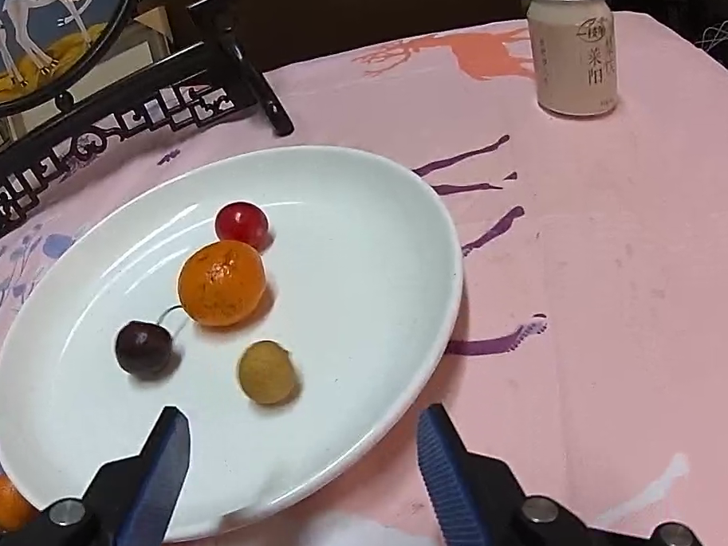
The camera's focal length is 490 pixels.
> Looking at the small yellow fruit at (266,377), how wide is it? Reply in plain English.
2.3 cm, roughly.
> How much is the distance from the small yellow fruit at (266,377) to the tomato at (244,222)? Reply in plain English.
Just about 11.0 cm.
> In this picture, how far from the camera is the tomato at (244,222)? Reply in plain English.
Roughly 27.3 cm from the viewpoint.
